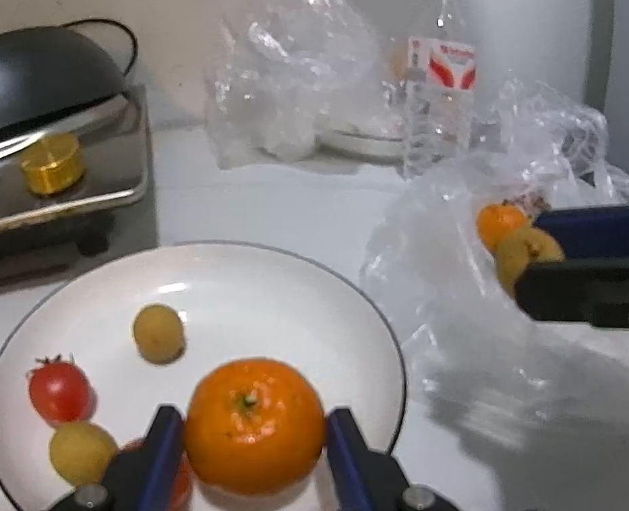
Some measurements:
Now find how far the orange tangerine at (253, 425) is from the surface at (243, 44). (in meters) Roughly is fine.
Looks like 0.37 m.
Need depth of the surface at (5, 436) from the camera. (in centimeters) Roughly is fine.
Approximately 11 cm.
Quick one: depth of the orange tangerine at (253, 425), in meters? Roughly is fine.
0.10 m or so.
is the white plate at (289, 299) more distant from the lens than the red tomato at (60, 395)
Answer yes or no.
yes
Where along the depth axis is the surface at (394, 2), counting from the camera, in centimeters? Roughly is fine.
Looks like 62 cm.
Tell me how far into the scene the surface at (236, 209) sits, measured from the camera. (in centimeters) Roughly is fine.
34 cm from the camera.
